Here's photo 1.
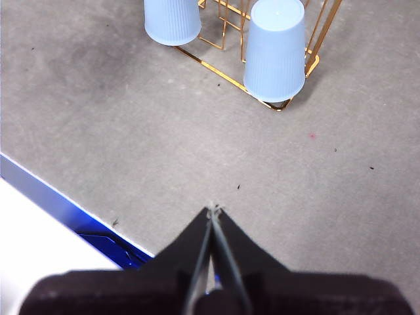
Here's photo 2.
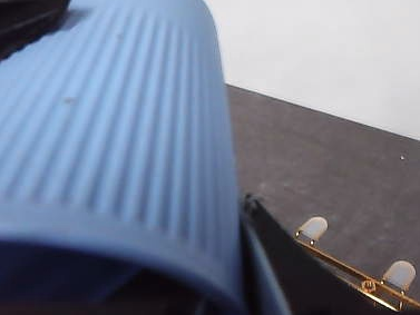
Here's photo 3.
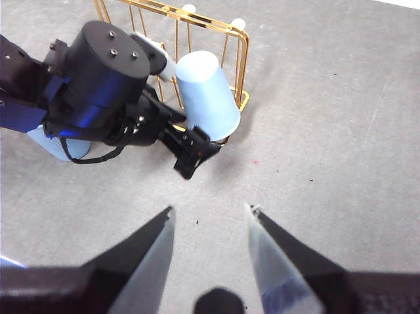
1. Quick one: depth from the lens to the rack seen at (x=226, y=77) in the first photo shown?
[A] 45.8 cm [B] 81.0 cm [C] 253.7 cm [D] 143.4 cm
A
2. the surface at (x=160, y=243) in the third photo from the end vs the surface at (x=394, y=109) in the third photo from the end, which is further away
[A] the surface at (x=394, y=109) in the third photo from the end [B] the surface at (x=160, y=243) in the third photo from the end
A
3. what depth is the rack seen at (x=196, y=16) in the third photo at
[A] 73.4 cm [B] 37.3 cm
B
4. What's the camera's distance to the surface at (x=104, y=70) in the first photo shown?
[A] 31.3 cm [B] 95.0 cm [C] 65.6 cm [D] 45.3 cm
D
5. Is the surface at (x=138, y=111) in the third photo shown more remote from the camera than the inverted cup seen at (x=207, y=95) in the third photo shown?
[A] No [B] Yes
A
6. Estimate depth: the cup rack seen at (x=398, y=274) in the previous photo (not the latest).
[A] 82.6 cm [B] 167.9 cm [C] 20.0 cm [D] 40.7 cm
D
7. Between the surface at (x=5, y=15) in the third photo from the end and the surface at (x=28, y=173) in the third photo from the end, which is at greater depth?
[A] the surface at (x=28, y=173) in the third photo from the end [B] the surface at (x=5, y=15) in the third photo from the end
B
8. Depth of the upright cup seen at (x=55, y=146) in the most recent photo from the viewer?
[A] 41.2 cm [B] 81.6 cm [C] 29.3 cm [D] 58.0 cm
A
